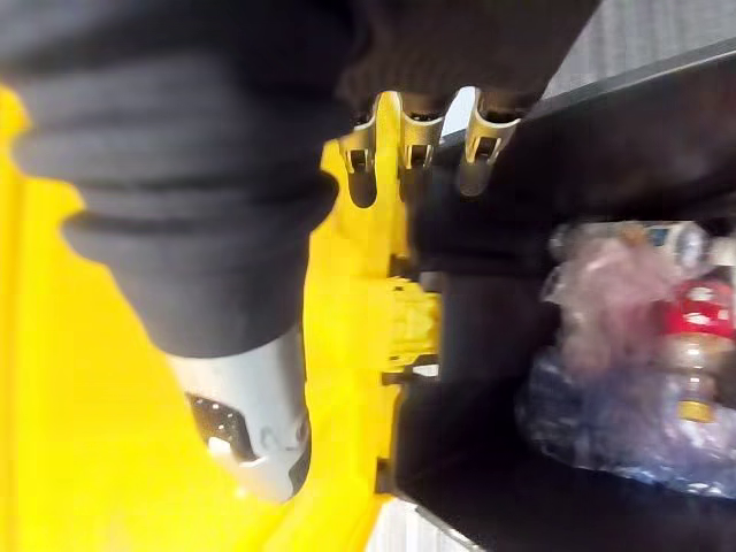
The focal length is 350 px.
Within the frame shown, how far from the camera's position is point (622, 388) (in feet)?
1.258

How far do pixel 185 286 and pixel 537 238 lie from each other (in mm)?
471

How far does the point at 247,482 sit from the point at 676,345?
45.4cm

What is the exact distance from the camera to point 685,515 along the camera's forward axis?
0.294 m

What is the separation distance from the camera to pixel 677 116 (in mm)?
230

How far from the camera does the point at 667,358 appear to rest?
1.191ft

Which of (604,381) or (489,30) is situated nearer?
(489,30)

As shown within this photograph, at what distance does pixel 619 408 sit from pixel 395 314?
0.962ft

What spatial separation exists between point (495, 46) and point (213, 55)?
0.169ft

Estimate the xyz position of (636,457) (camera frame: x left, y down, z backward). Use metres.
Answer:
(-0.293, 0.178, -0.362)

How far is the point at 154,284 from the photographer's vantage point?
0.051 meters

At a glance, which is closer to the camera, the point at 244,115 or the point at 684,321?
the point at 244,115

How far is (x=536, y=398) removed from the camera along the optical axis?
425mm

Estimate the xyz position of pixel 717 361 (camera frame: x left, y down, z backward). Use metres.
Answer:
(-0.352, 0.072, -0.335)

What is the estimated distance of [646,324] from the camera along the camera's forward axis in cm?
37.8

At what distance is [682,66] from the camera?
18.7cm

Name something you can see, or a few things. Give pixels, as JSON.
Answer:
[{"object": "raised lid", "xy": [70, 459]}]

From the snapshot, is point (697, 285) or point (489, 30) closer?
point (489, 30)
